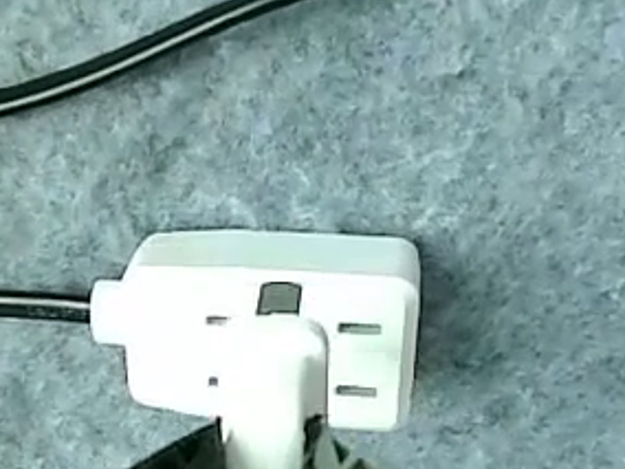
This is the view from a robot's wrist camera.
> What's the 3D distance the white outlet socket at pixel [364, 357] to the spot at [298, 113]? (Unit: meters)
~0.043 meters
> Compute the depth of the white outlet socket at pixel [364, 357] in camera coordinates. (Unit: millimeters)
~160 millimeters
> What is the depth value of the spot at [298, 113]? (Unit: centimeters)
~16.9 centimeters
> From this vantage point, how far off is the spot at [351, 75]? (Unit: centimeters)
~16.7 centimeters
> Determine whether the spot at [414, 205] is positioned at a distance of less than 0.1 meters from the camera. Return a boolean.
false
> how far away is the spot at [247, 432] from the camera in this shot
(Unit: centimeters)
~13.0 centimeters
